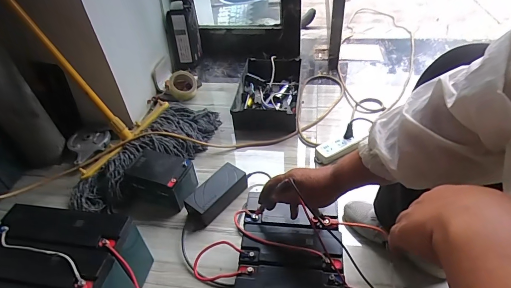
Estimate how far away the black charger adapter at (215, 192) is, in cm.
84.5
